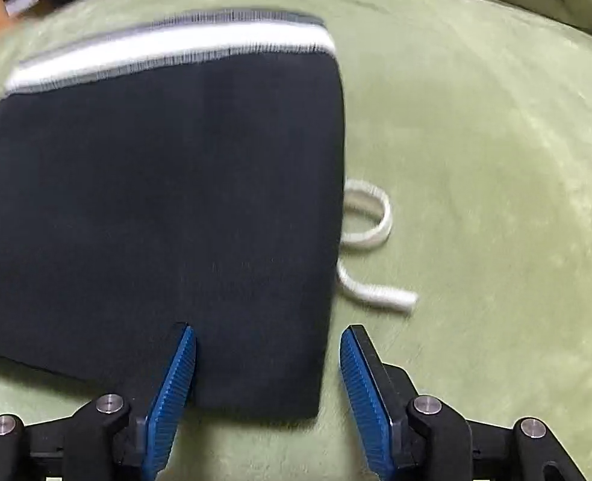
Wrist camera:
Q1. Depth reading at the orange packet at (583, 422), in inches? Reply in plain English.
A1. I can't answer that: there isn't an orange packet in the photo.

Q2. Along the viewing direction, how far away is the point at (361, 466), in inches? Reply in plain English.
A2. Close to 4.5 inches.

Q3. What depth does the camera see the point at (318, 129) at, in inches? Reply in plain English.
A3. That's 6.5 inches.

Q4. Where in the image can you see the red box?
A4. I can't answer that: there isn't a red box in the photo.

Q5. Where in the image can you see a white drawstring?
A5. (372, 245)

